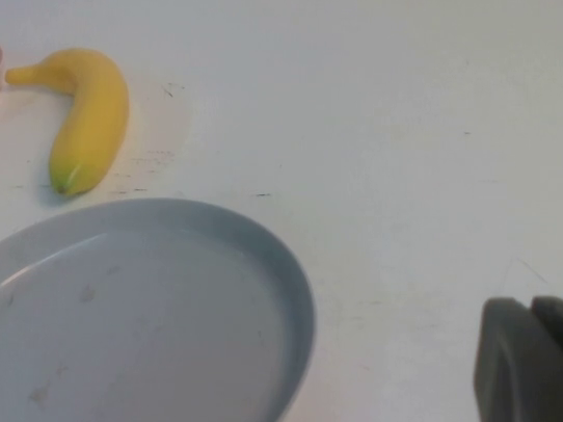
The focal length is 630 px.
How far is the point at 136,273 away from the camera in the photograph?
1.017 ft

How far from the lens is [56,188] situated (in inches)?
13.80

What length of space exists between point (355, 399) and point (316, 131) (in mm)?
196

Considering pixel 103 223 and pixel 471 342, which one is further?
pixel 103 223

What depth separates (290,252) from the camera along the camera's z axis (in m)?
0.29

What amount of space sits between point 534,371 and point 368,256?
220 mm

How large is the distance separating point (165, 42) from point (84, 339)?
30.5 cm

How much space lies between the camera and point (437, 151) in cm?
37.1

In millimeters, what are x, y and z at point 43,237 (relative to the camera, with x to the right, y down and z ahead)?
(-122, 14, 326)

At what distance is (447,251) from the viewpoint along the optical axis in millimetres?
306

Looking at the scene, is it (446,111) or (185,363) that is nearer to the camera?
(185,363)

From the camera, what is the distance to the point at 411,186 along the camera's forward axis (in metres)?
0.35

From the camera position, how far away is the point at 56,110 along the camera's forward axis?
1.460 ft

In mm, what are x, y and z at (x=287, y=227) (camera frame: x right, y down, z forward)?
(3, 8, 329)

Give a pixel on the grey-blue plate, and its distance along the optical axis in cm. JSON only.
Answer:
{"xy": [134, 341], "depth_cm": 27.8}

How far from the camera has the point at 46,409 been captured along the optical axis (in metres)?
0.26

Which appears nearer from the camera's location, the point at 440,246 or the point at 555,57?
the point at 440,246
